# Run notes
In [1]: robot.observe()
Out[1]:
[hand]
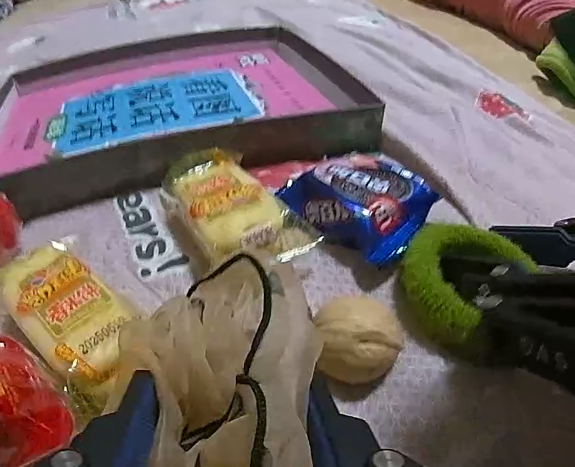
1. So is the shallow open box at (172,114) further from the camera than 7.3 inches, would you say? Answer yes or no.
yes
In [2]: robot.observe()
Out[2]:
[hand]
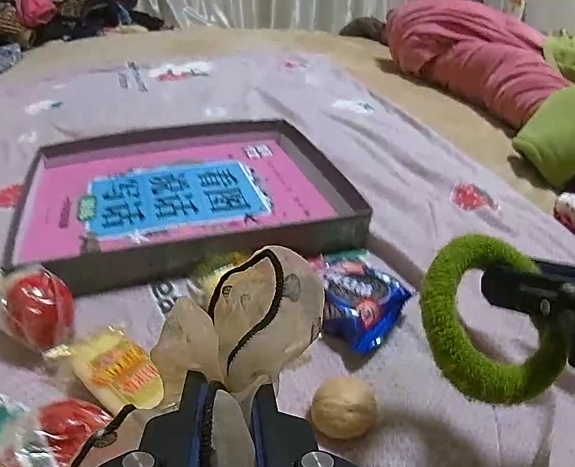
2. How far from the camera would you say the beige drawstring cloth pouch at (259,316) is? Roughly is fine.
4 inches
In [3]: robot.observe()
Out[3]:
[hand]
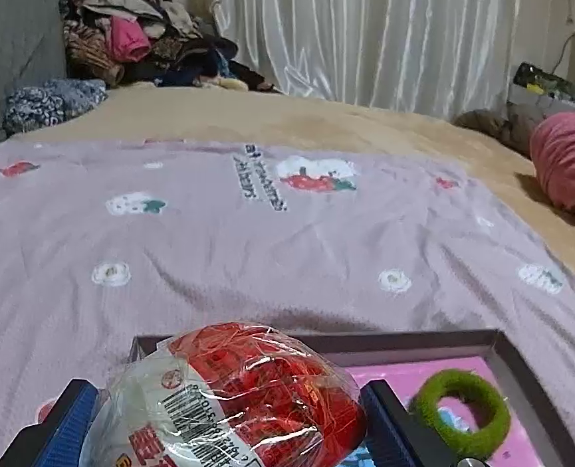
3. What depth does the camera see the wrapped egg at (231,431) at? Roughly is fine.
3 inches
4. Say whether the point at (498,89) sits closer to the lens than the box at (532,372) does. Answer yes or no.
no
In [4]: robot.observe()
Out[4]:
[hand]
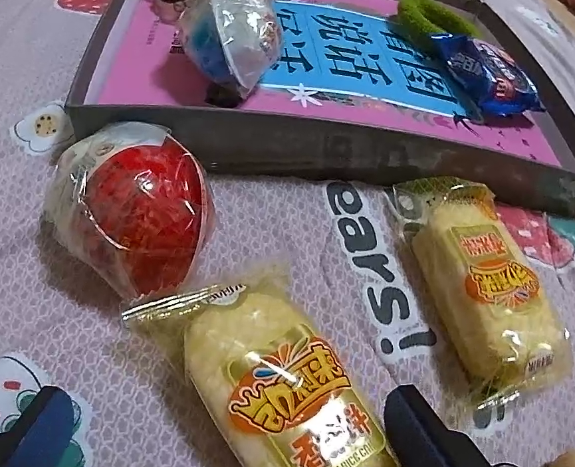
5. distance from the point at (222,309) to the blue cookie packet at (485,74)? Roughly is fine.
9 inches
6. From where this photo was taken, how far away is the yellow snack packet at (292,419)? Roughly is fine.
4 inches
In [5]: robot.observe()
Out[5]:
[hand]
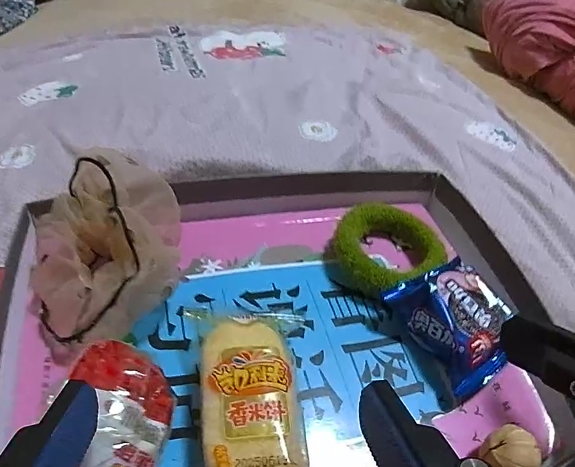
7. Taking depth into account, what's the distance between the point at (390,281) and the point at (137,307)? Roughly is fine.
5 inches
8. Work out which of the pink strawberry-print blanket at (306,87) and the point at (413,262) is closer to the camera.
the point at (413,262)
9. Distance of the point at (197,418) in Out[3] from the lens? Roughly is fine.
3 inches
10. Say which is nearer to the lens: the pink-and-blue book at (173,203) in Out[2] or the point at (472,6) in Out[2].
the pink-and-blue book at (173,203) in Out[2]
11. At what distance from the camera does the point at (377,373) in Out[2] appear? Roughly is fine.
9 inches
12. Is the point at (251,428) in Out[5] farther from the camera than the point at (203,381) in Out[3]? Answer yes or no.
yes
